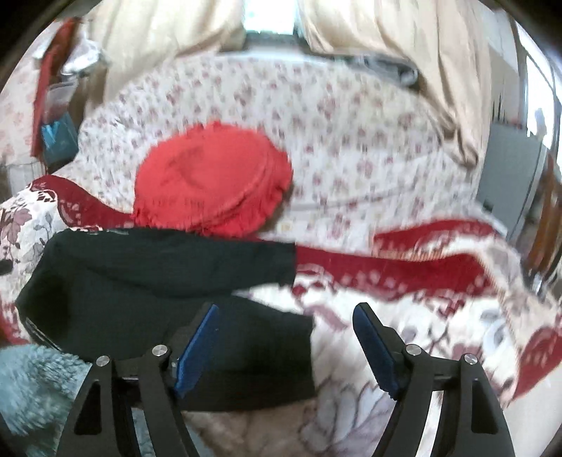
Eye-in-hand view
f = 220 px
how far the pants near column 158, row 274 from point column 145, row 295
Give it in millimeters. A rough figure will do. Format: JSON
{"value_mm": 41}
Determine the distance from point column 133, row 208 to point column 253, row 273. Give it in millimeters. A rough figure will do. Format: JSON
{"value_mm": 465}
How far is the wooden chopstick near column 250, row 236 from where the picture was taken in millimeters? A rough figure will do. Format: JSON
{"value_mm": null}
